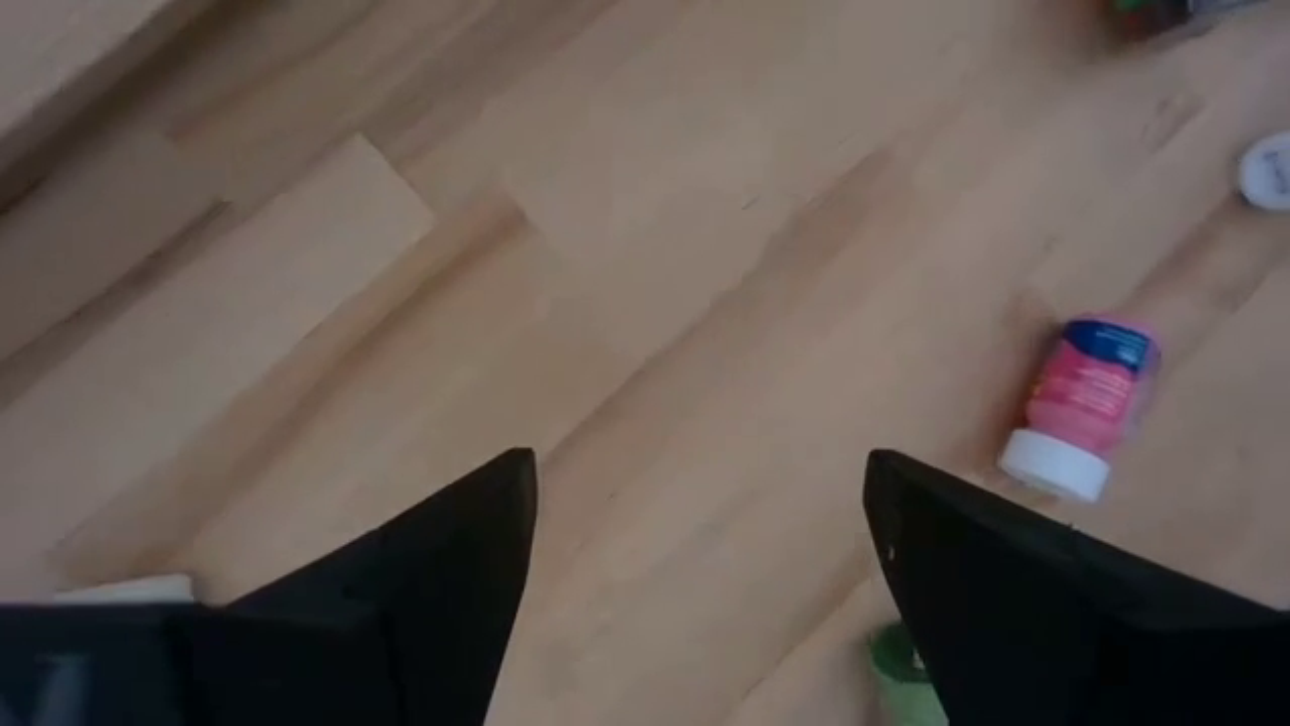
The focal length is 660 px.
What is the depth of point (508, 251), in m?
0.25
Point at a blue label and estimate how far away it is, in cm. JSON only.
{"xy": [1113, 343], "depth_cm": 27.0}
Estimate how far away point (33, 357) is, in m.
0.22
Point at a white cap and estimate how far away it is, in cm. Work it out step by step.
Location: (1041, 460)
Edge pixels: (1044, 491), (1063, 442)
Size in pixels = √((1063 − 1044)² + (491 − 442)²) = 53 px
Physical size ≈ 2.3 cm
Distance from the camera = focal length × physical size / size in pixels = 660 × 2.3 / 53 = 28.6 cm
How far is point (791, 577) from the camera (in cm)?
28.3
